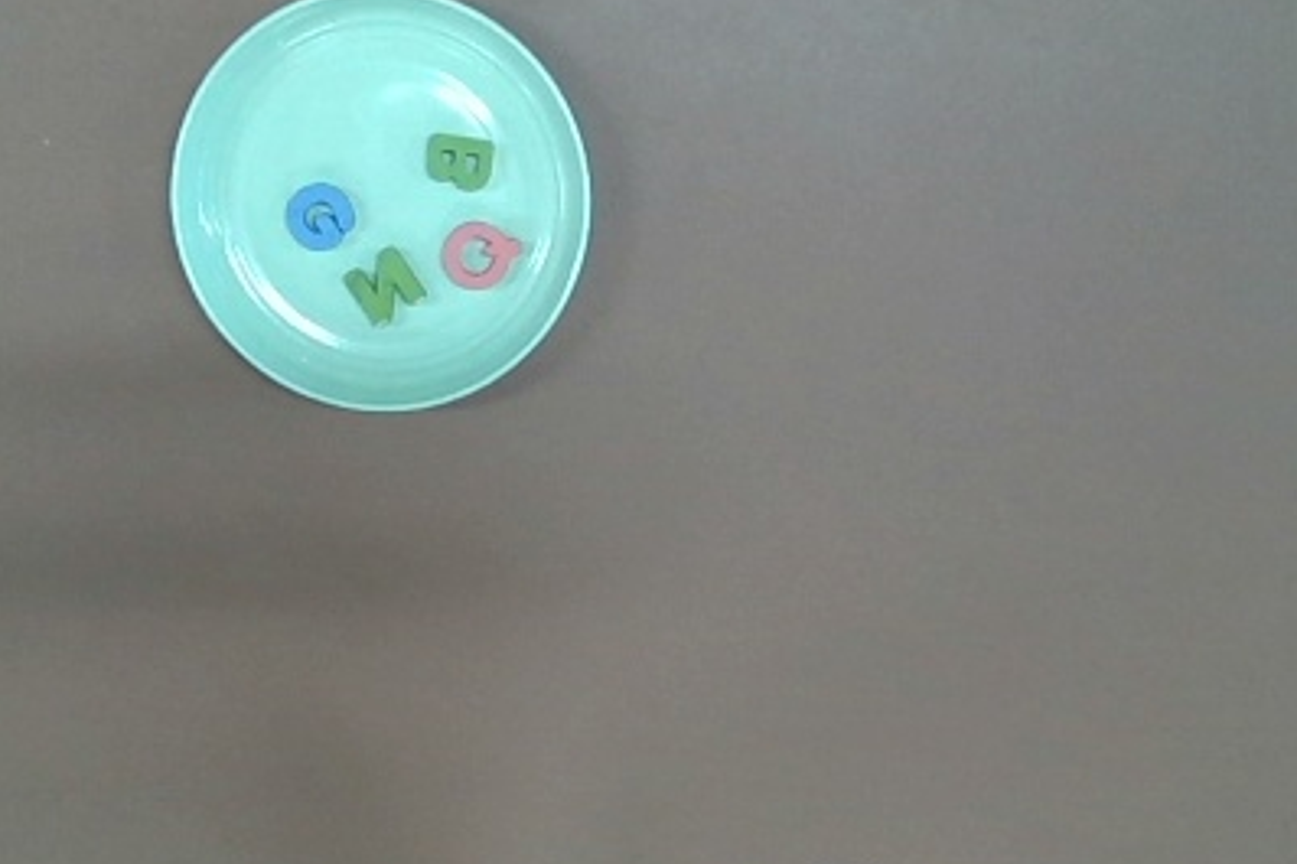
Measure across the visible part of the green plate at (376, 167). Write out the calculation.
Actual size ≈ 19.7 cm
Opposite edges: (171, 198), (588, 198)
Size in the image = 588 − 171 = 417 px
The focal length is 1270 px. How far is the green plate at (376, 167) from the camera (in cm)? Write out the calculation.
Depth = focal length × actual size ÷ size in the image = 1270 × 19.7 ÷ 417 = 60.0 cm
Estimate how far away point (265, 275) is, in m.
0.622
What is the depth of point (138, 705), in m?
0.683
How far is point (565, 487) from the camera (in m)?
0.649
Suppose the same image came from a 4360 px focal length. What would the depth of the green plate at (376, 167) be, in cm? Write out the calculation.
Depth = focal length × actual size ÷ size in the image = 4360 × 19.7 ÷ 417 = 206.0 cm
